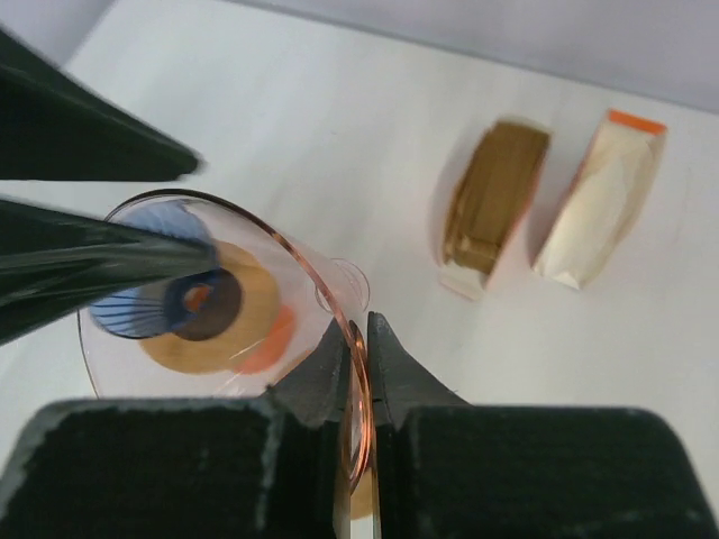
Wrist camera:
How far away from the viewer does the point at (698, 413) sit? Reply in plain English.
Estimated at 42.4 cm.
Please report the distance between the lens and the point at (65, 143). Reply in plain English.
About 12.6 cm from the camera.
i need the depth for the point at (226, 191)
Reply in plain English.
I'd estimate 56.3 cm.
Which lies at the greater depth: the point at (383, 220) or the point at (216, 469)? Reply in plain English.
The point at (383, 220), it's more distant.
